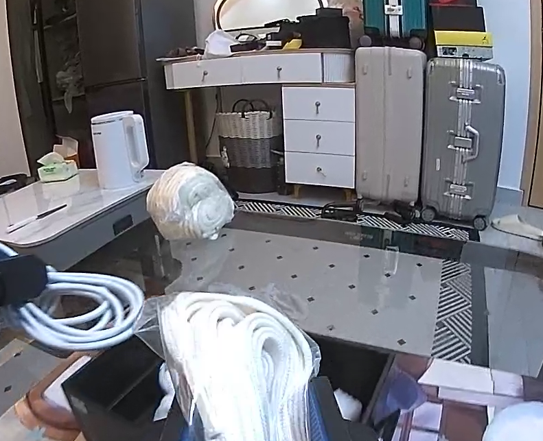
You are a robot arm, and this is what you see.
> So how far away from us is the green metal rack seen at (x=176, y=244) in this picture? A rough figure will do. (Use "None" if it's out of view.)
None
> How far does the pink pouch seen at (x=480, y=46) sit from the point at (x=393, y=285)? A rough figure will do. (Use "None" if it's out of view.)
None
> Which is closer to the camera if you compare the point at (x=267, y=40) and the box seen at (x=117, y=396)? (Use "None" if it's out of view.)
the box seen at (x=117, y=396)
